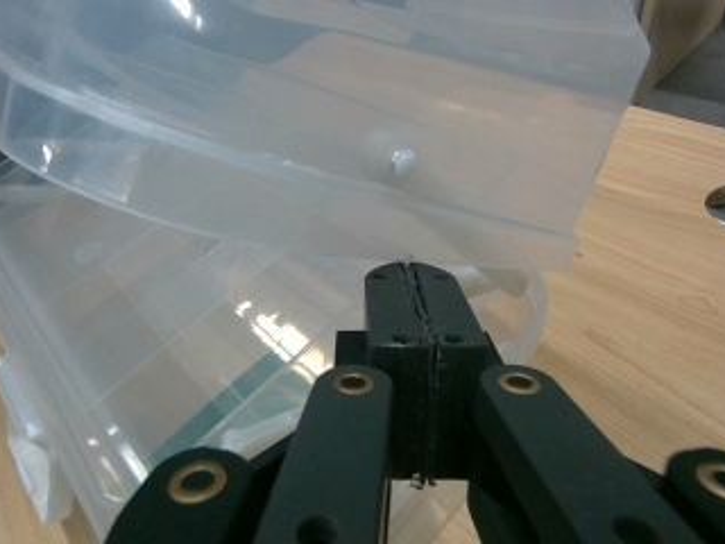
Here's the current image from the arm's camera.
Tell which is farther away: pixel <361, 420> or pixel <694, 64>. Pixel <694, 64>.
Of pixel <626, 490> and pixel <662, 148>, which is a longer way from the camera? Pixel <662, 148>.
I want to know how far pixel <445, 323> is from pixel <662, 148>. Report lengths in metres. 0.396 m.
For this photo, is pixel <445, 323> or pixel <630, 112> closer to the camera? Pixel <445, 323>.
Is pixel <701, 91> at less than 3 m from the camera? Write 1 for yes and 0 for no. 1
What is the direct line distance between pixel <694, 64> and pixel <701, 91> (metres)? 0.167 m.
